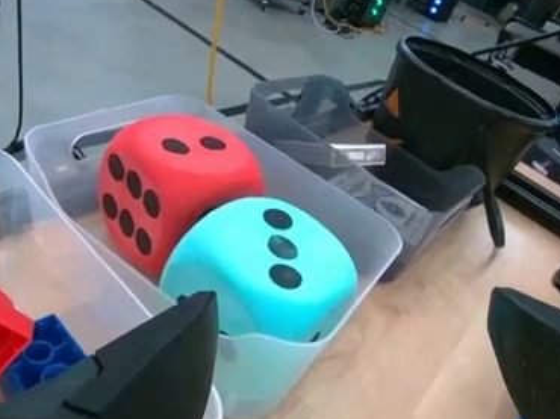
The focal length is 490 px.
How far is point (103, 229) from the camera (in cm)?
32.3
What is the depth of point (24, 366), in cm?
21.9
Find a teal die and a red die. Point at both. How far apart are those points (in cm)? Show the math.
Teal die: pixel (264, 270), depth: about 23.7 cm
Red die: pixel (171, 183), depth: about 27.4 cm
Gap in the image plane: about 7.0 cm
Depth gap = 27.4 - 23.7 = 3.7 cm
Distance = sqrt(gap in the image plane^2 + depth gap^2) = sqrt(7.0^2 + 3.7^2) = 7.9 cm
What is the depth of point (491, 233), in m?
0.511
